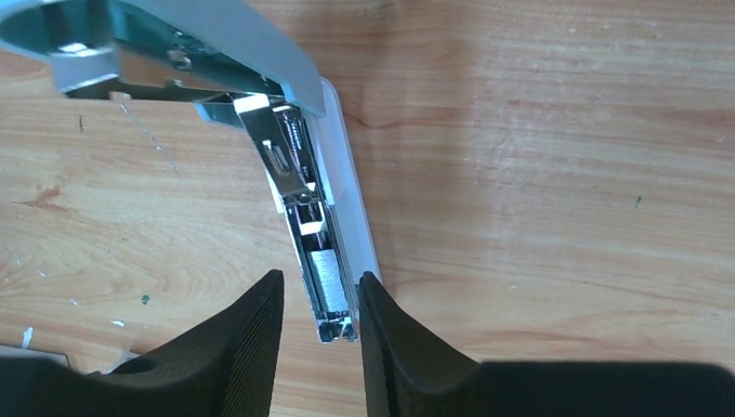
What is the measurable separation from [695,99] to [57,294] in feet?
0.95

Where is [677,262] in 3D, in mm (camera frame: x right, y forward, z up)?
(114, 177, -20)

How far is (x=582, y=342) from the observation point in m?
0.19

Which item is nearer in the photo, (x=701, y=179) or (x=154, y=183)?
(x=701, y=179)

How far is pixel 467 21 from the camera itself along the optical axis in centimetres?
15.9

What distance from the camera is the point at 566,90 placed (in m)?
0.16

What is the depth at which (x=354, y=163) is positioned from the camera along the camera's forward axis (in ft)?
0.60

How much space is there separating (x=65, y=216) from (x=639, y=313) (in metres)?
0.25

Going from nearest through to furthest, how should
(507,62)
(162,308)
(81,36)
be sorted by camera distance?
(81,36), (507,62), (162,308)

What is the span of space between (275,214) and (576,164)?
117 millimetres

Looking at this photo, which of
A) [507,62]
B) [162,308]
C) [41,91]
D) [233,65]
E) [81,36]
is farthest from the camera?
[162,308]

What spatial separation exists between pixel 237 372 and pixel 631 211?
0.15m

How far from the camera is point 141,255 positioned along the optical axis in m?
0.21

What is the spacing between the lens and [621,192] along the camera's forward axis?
0.562ft

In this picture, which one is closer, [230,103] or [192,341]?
[192,341]

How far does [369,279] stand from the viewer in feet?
0.43

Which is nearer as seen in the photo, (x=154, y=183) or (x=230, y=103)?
(x=230, y=103)

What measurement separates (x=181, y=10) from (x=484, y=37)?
0.11 metres

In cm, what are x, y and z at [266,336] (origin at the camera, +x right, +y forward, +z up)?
(-2.5, 11.1, -3.1)

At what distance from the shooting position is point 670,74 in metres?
0.16

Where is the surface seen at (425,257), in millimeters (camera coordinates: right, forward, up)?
(23, 192, -20)

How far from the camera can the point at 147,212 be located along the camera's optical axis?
0.672ft

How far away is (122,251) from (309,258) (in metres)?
0.11
